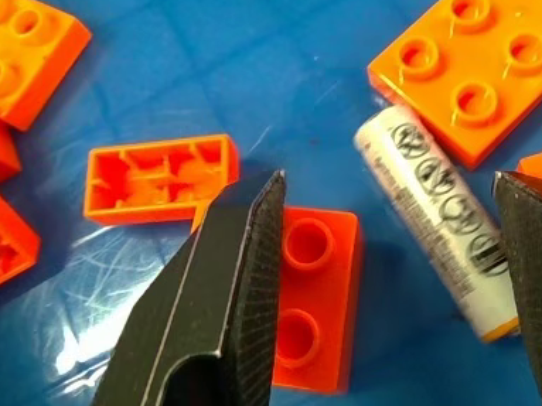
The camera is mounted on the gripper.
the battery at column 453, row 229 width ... 1.4 cm
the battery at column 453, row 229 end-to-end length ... 4.9 cm
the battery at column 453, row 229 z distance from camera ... 10.6 cm
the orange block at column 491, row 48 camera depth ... 12.2 cm
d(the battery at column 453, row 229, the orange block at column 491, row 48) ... 4.3 cm
